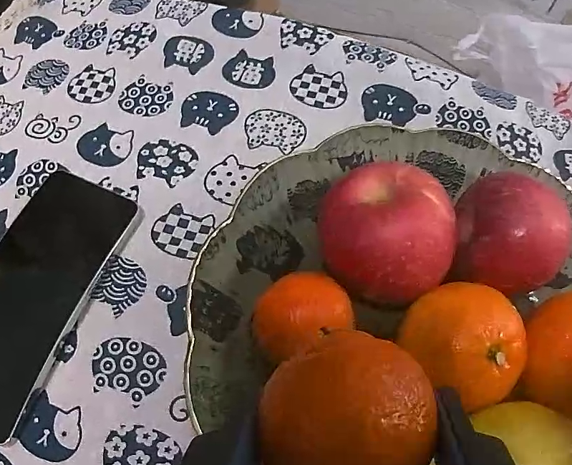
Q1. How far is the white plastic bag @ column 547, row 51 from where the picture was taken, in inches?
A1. 23.3 inches

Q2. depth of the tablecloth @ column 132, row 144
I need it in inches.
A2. 11.2 inches

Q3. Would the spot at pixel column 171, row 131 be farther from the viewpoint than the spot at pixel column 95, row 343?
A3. yes

